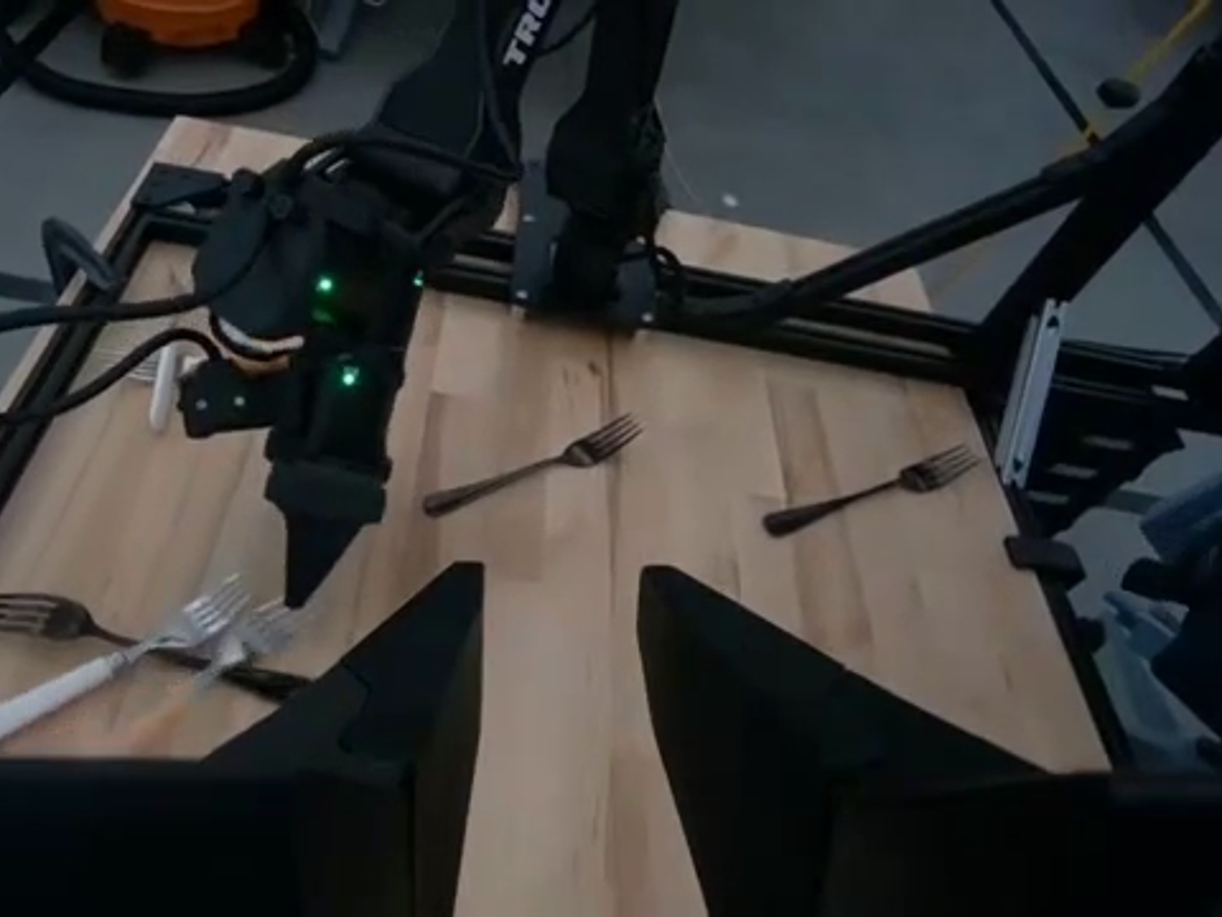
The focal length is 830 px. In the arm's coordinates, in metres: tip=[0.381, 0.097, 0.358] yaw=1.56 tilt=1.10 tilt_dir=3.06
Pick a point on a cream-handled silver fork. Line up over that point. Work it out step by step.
Cream-handled silver fork: at (64, 694)
Going straight down, the gripper lands: below the image
Offset right in the image ≈ -0.203 m
Offset up in the image ≈ 0.150 m
Image right, in the arm's axes = (cos(yaw), sin(yaw)) = (cos(1.56), sin(1.56)) = (0.011, 1.000)
Image up, in the arm's axes = (-sin(yaw), cos(yaw)) = (-1.000, 0.011)
Move = offset right × image right + offset up × image up = -0.203 × (0.011, 1.000) + 0.150 × (-1.000, 0.011) = (-0.152, -0.201) m
Target = tip + move = (0.381, 0.097) + (-0.152, -0.201) = (0.229, -0.104) m
Distance to move = √((-0.152)² + (-0.201)²) = 0.252 m
Lined up to begin with (within 0.02 m)? 0.252 ≥ 0.02, so no
